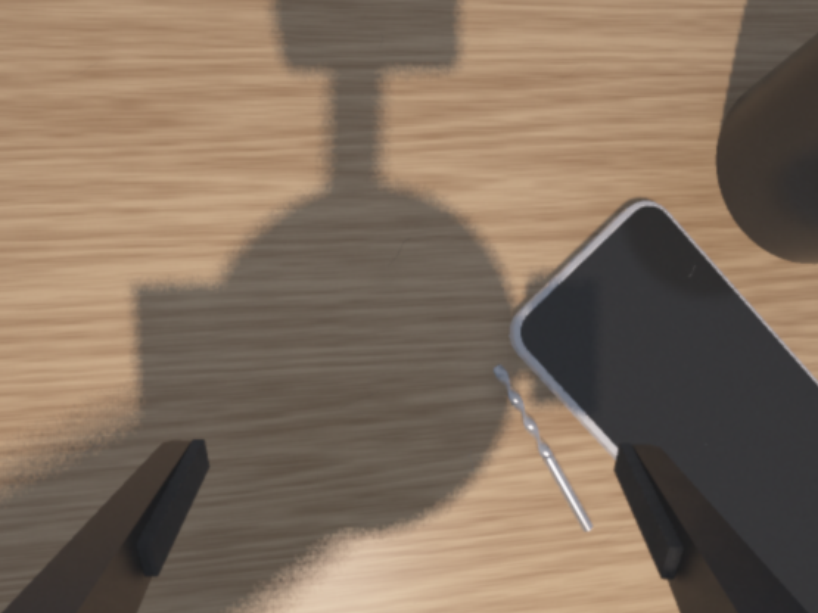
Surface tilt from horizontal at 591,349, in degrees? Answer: 0
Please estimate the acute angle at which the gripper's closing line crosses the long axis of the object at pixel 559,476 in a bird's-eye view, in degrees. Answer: 60
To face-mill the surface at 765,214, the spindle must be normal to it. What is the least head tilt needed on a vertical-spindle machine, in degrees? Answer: 85
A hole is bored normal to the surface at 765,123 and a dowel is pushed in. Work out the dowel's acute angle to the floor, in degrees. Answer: 4
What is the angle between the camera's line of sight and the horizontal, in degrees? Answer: 82
